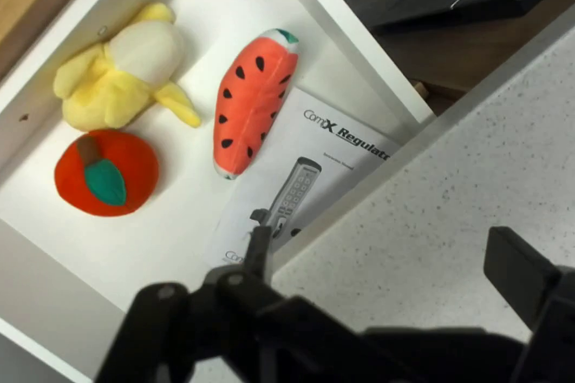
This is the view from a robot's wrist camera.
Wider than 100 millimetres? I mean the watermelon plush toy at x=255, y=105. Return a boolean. false
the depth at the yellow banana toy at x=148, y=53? about 311 millimetres
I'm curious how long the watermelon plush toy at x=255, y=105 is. about 126 millimetres
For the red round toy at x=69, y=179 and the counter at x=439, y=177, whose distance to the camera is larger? the red round toy
